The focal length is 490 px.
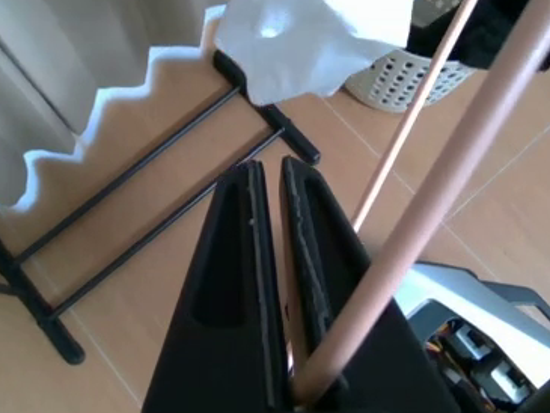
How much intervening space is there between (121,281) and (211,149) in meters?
0.401

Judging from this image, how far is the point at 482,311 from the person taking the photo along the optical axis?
3.054 feet

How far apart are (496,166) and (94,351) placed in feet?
3.586

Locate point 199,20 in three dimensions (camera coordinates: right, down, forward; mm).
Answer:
(-194, -476, 1242)

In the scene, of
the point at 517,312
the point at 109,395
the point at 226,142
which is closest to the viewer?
the point at 517,312

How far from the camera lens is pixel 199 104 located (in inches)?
51.47

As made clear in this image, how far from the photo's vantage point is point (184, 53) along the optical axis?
133.8 centimetres

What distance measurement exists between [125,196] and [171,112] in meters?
0.257

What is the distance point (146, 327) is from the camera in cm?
114.8

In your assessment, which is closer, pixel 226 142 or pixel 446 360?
pixel 446 360

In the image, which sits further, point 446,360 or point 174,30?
point 174,30

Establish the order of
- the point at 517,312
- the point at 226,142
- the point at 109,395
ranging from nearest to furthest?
the point at 517,312 → the point at 109,395 → the point at 226,142

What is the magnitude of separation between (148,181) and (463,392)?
0.837 m

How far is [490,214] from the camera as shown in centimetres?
126.7

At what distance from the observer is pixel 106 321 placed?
1146mm

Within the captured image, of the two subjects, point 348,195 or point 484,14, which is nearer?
point 484,14

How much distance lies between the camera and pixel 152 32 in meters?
1.217

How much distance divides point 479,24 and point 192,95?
700mm

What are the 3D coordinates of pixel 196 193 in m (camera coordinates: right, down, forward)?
(-0.199, -0.033, 1.232)

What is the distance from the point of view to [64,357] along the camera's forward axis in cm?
109.5

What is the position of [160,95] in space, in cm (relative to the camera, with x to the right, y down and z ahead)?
(-31.1, -30.0, 131.0)

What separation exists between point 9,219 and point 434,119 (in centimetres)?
112.3

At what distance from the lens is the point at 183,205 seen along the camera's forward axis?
1.222 m
